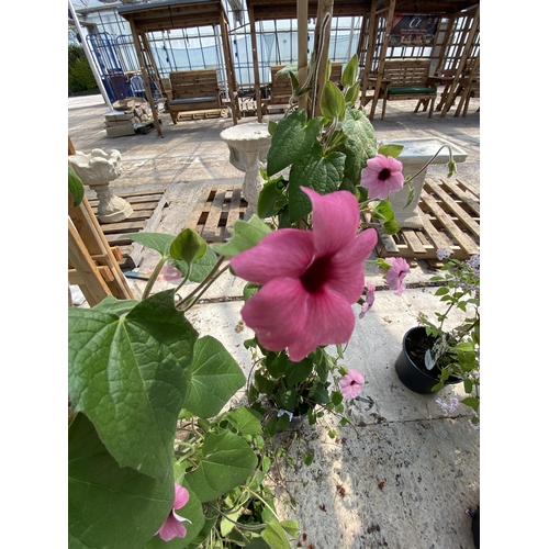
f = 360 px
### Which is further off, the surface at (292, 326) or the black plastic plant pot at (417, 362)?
black plastic plant pot at (417, 362)

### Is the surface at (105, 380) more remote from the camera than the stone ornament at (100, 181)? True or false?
false

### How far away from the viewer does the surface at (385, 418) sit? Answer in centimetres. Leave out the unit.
115.9

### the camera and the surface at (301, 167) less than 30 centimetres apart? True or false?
false

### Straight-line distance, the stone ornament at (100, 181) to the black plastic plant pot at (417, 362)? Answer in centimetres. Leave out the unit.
172.2

